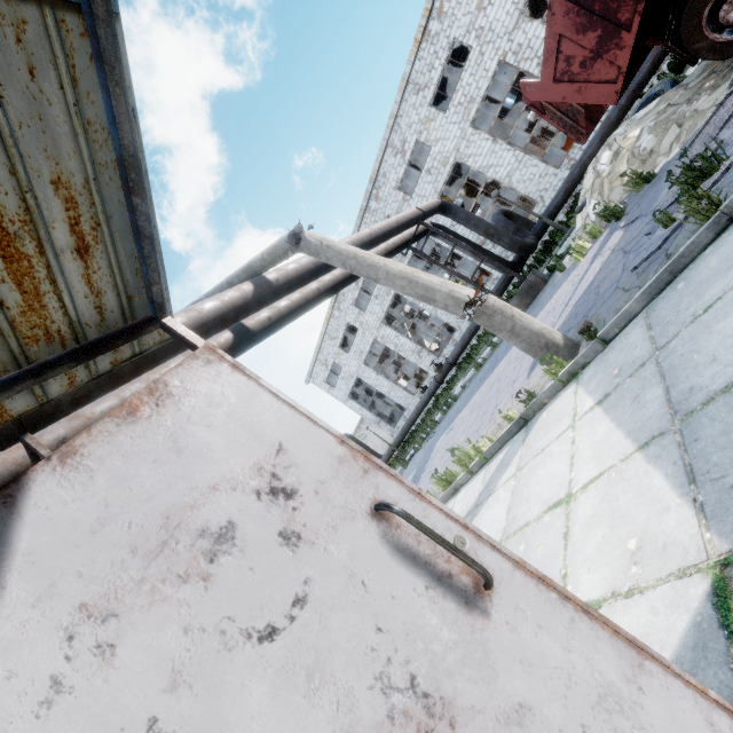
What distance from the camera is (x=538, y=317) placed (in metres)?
9.45

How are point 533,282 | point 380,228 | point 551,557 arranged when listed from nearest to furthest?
point 551,557
point 380,228
point 533,282

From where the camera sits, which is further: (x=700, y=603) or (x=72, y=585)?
(x=700, y=603)

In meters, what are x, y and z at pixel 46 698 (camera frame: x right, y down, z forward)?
(-0.70, 0.72, 0.80)

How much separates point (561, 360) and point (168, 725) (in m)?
4.83

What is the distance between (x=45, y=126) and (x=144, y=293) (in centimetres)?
84

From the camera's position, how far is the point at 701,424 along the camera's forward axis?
2.16 meters

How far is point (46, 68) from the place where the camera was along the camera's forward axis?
1.34 metres

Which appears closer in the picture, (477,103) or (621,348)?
(621,348)

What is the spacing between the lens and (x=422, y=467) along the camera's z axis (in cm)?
1320

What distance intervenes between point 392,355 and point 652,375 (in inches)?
1535

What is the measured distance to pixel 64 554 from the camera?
95cm

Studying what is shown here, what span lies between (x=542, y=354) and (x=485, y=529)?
95.3 inches

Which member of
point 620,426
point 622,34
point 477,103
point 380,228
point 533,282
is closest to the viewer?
point 620,426

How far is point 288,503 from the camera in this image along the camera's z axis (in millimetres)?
1157

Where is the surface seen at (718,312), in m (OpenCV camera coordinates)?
(2.54, -0.39, 2.65)

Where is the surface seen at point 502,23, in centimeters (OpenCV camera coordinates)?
(625, -1581, 1689)

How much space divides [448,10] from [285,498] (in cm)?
2429

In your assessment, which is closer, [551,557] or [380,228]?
[551,557]

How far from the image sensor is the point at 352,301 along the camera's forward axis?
93.3 feet

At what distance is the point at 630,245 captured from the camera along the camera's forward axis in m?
5.71

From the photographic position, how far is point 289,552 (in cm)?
108

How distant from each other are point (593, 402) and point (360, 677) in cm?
354
